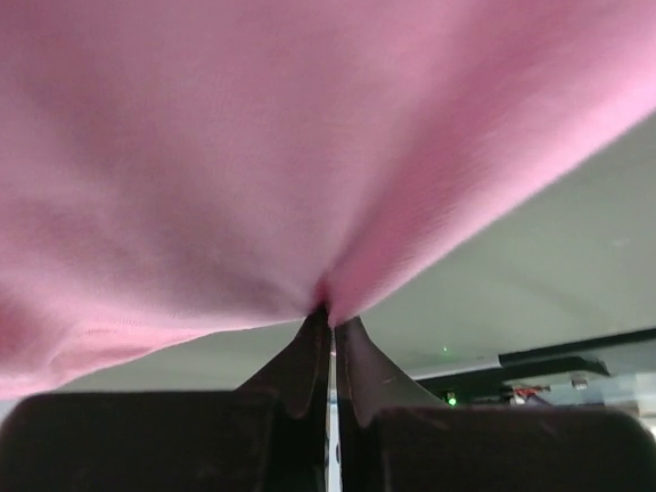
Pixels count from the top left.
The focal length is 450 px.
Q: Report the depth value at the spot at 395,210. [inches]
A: 3.7 inches.
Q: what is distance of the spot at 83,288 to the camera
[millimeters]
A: 114 millimeters.
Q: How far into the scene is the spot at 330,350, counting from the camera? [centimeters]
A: 10.3 centimeters.
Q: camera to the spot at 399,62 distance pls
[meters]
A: 0.062 meters.
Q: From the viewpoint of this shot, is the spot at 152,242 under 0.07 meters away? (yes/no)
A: No.
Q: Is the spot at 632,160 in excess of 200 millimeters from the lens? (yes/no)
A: No.
